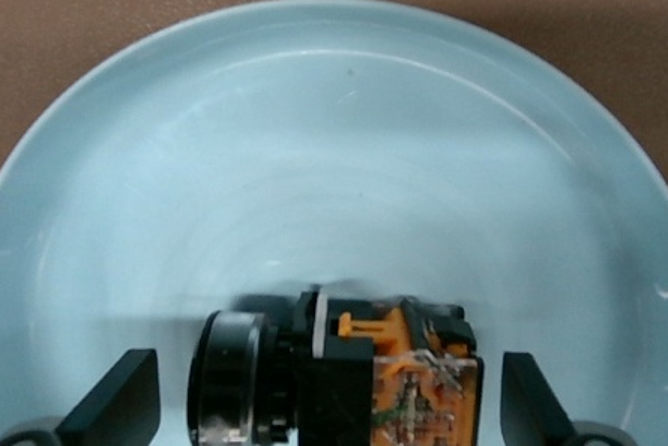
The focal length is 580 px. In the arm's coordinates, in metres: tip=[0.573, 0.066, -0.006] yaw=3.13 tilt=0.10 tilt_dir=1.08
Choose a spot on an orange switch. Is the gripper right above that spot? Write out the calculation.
Orange switch: at (391, 406)
Spot straight below the gripper: (330, 384)
Gap right in the picture ≈ 0.018 m
Gap up in the picture ≈ 0.011 m (measured parallel to the ground, though from here the point appears below the landing spot)
Picture right, in the arm's axes = (cos(yaw), sin(yaw)) = (cos(3.13), sin(3.13)) = (-1.000, 0.012)
Picture up, in the arm's axes = (-sin(yaw), cos(yaw)) = (-0.012, -1.000)
Move = gap right * picture right + gap up * picture up = 0.018 * (-1.000, 0.012) + 0.011 * (-0.012, -1.000) = (-0.018, -0.011) m
Target = tip + move = (0.573, 0.066) + (-0.018, -0.011) = (0.555, 0.055) m
Distance to move = sqrt((-0.018)^2 + (-0.011)^2) = 0.021 m
Lined up (within 0.02 m)? 0.021 >= 0.02, so no
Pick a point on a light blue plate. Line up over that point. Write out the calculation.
Light blue plate: at (332, 129)
Spot straight below the gripper: (330, 384)
Gap right in the picture ≈ 0.003 m
Gap up in the picture ≈ 0.073 m
Picture right, in the arm's axes = (cos(yaw), sin(yaw)) = (cos(3.13), sin(3.13)) = (-1.000, 0.012)
Picture up, in the arm's axes = (-sin(yaw), cos(yaw)) = (-0.012, -1.000)
Move = gap right * picture right + gap up * picture up = 0.003 * (-1.000, 0.012) + 0.073 * (-0.012, -1.000) = (-0.004, -0.073) m
Target = tip + move = (0.573, 0.066) + (-0.004, -0.073) = (0.569, -0.007) m
Distance to move = sqrt((-0.004)^2 + (-0.073)^2) = 0.073 m
Lined up already (within 0.02 m)? 0.073 >= 0.02, so no
